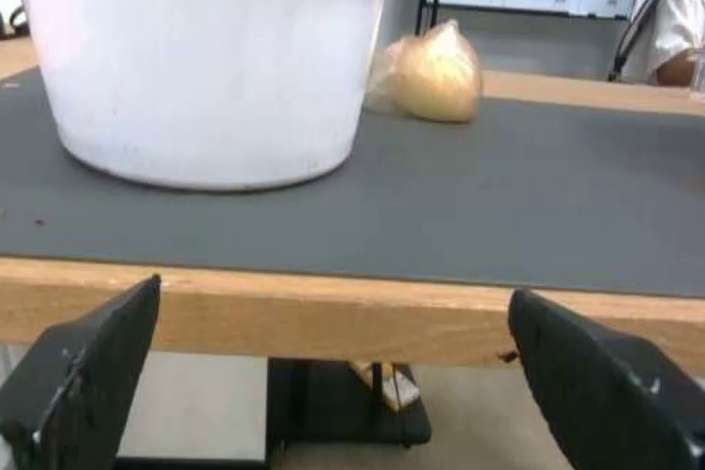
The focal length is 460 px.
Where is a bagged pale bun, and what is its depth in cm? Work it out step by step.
Location: (435, 73)
Opposite edges: (387, 97), (478, 64)
Span in the image = √((478 − 387)² + (97 − 64)²) = 97 px
Physical span ≈ 8.3 cm
Depth = focal length × physical span ÷ span in the image = 460 × 8.3 ÷ 97 = 39.4 cm
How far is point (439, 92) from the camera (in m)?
0.39
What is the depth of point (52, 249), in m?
0.19
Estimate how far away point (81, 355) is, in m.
0.09
